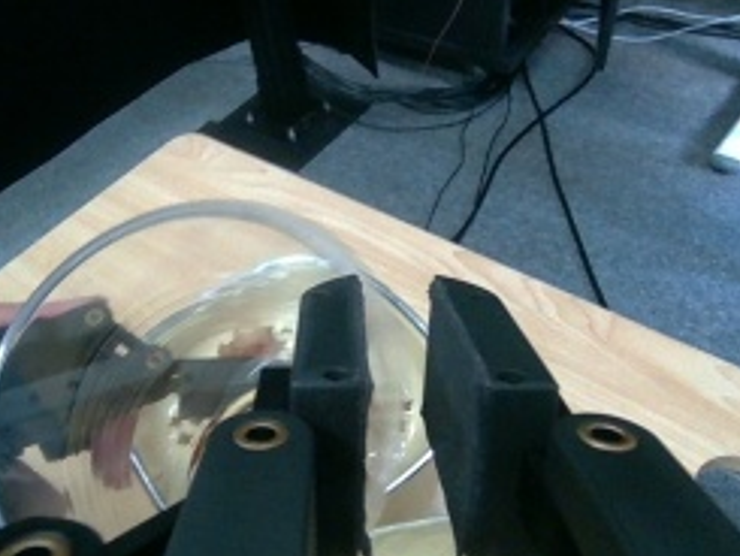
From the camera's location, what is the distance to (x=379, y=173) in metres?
1.560

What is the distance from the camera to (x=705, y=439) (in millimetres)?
400

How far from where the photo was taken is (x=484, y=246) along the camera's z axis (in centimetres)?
137.6

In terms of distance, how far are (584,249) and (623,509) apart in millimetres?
1350

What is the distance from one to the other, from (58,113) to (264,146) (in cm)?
49.4

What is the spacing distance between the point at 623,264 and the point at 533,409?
131.9 centimetres

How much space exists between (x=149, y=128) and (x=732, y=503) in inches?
65.00

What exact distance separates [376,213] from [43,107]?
49.52 inches

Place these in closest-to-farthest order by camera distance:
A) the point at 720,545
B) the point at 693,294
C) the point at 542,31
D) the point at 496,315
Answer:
1. the point at 720,545
2. the point at 496,315
3. the point at 693,294
4. the point at 542,31

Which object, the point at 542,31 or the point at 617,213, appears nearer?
the point at 617,213

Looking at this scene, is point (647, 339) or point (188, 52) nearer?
point (647, 339)

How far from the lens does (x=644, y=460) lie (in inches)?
2.67

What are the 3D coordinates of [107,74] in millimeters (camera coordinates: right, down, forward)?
(-651, -504, 1601)

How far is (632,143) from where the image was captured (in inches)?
61.14

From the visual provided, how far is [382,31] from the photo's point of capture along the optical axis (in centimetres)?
172.7

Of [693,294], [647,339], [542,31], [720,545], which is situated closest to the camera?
[720,545]

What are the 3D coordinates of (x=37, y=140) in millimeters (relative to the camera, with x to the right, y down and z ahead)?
(-787, -325, 1515)

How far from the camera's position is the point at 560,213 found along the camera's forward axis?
4.658 ft

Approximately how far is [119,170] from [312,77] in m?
0.559

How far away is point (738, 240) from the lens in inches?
52.15

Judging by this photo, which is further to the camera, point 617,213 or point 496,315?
point 617,213

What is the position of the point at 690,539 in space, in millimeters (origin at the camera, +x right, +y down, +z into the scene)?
(27, 22, 57)

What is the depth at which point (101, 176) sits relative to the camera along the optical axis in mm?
1597
